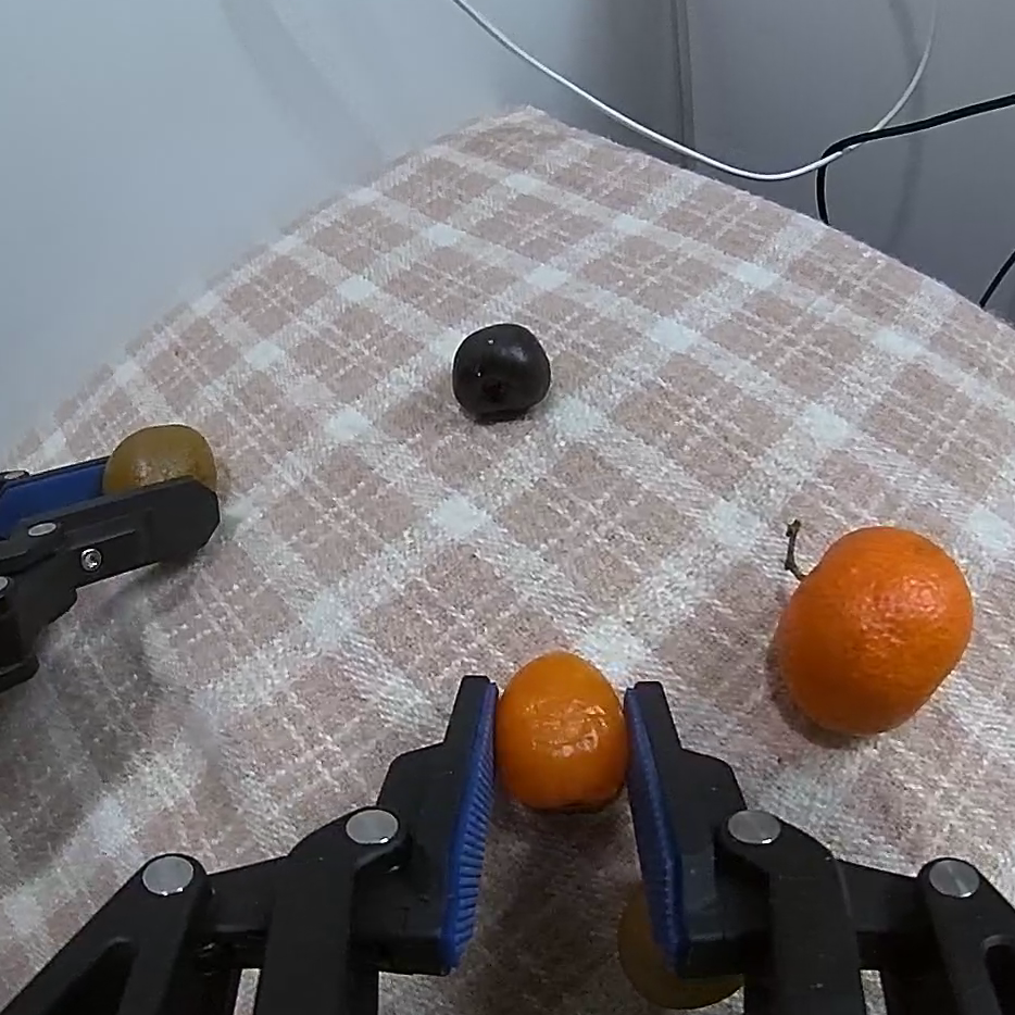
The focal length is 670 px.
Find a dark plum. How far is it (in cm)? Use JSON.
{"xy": [500, 370], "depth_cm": 15.6}
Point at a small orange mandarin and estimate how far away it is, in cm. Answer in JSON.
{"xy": [562, 743], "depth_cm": 10.6}
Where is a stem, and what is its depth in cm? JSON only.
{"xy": [792, 539], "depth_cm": 13.9}
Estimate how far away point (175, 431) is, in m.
0.156
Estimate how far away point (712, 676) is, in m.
0.127
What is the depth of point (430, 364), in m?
0.183
